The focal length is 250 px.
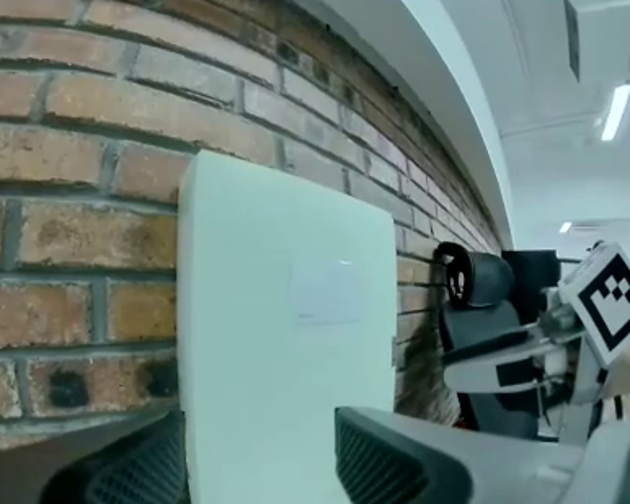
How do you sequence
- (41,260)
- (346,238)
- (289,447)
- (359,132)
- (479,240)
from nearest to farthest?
(41,260), (289,447), (346,238), (359,132), (479,240)

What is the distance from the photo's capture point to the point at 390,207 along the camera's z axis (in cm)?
46.8

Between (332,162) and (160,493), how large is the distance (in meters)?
0.37

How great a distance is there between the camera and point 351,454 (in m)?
0.07

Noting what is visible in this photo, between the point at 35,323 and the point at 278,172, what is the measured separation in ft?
0.70

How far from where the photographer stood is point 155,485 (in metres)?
0.05

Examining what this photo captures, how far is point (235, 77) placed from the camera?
24.5cm

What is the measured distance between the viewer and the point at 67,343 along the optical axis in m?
0.11

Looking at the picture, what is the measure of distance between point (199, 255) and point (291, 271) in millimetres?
71

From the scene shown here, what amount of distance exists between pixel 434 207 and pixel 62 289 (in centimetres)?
76.6

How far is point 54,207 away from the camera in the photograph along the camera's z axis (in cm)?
11.5

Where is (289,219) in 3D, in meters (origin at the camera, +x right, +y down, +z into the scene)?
(-0.019, -0.025, 0.190)

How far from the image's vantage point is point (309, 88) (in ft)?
1.10

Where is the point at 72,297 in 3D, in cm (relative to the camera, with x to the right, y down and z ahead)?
(-16.9, 2.8, 11.9)

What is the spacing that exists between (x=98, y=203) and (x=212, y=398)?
0.17m

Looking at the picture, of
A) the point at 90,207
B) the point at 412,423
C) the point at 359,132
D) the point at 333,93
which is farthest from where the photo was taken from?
the point at 359,132

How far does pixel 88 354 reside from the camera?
12.1cm

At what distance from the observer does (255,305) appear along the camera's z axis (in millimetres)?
160

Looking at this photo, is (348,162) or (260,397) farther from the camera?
(348,162)

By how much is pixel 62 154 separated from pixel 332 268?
0.783 feet

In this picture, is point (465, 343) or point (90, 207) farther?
point (465, 343)

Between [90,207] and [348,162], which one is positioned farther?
[348,162]

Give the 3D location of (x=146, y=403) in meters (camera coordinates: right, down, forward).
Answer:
(-0.133, 0.123, 0.145)
